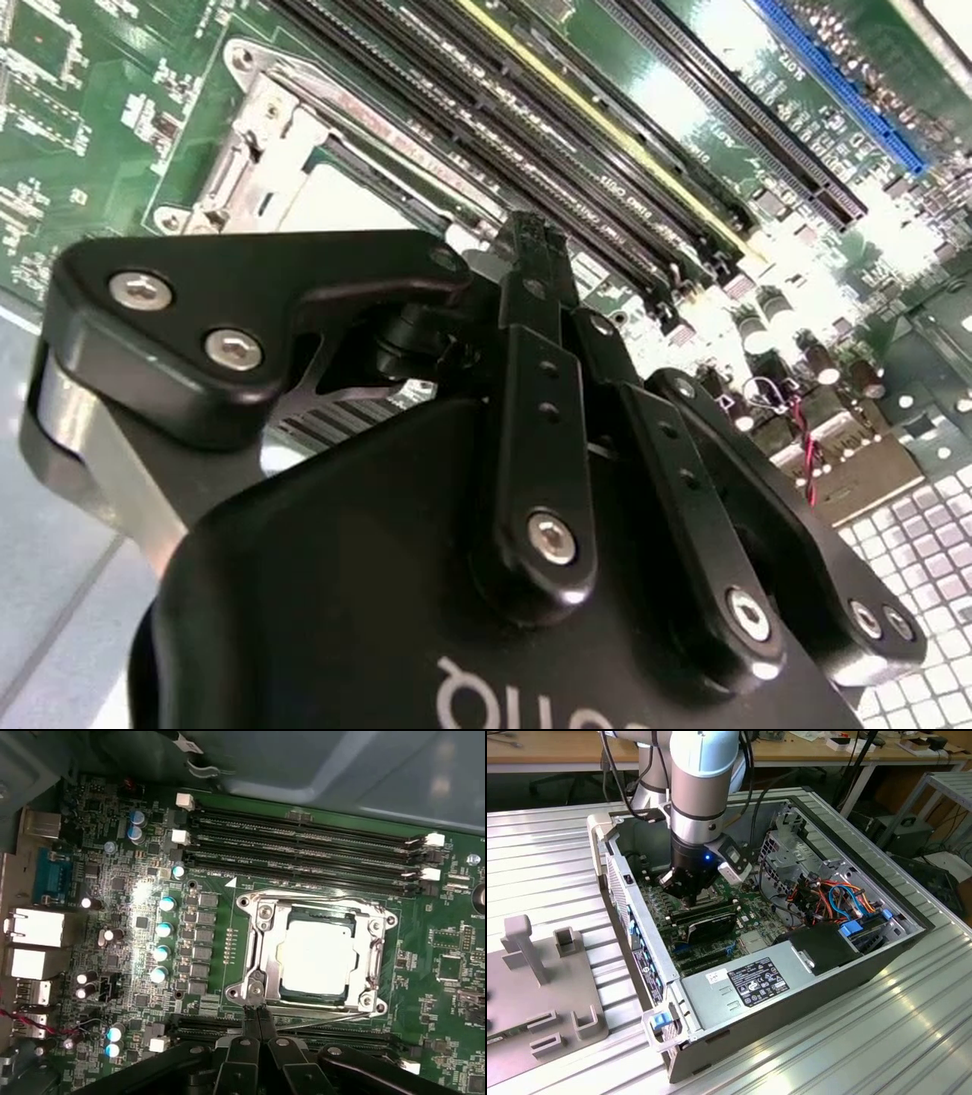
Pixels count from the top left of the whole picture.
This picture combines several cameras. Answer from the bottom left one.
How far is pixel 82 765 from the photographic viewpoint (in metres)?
0.167

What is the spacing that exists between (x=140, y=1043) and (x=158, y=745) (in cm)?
16.4

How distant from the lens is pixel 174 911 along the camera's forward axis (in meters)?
0.182

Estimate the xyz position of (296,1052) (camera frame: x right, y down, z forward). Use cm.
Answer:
(2.0, 4.8, 10.7)

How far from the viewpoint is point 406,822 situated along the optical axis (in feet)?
0.632

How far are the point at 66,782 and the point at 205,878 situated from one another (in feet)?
0.320

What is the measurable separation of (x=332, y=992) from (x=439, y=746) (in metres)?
0.133

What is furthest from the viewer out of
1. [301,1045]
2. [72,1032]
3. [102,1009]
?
[102,1009]

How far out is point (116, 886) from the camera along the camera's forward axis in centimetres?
17.9

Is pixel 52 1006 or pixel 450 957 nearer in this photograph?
pixel 52 1006

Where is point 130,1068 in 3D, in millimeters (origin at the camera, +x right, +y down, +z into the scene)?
(-33, 45, 89)

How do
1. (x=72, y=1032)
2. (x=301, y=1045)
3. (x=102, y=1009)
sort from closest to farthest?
(x=301, y=1045)
(x=72, y=1032)
(x=102, y=1009)

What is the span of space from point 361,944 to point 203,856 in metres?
0.111

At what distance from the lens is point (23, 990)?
0.160 m

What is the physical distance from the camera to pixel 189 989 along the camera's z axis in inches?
6.97

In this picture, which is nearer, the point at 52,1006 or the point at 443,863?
the point at 52,1006

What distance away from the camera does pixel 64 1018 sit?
0.580ft

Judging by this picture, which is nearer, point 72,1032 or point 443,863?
point 72,1032

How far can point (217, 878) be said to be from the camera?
0.184 meters

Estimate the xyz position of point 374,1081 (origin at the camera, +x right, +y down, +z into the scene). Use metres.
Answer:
(0.040, 0.049, 0.090)

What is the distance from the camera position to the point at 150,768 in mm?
163

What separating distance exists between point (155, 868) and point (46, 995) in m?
0.092

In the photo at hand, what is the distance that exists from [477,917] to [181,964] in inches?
7.78
